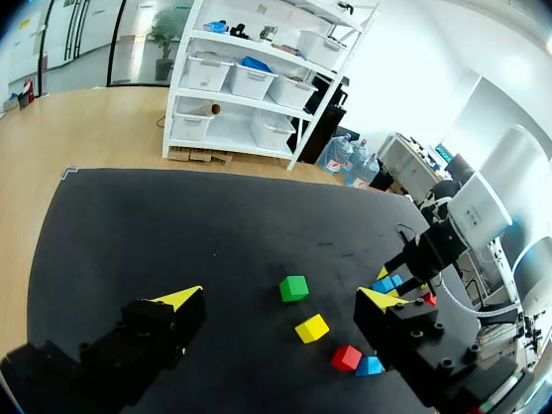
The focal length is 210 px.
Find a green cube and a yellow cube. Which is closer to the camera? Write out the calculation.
Green cube: at (294, 289), depth ≈ 28.4 cm
Yellow cube: at (312, 329), depth ≈ 24.9 cm
Compare the depths: 24.9 < 28.4
Closer to the camera: yellow cube
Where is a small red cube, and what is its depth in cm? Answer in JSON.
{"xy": [345, 360], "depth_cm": 22.9}
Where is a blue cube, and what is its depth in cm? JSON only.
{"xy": [370, 365], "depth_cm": 23.1}
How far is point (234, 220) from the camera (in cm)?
35.7
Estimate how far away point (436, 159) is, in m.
2.261
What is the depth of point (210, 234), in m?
0.319
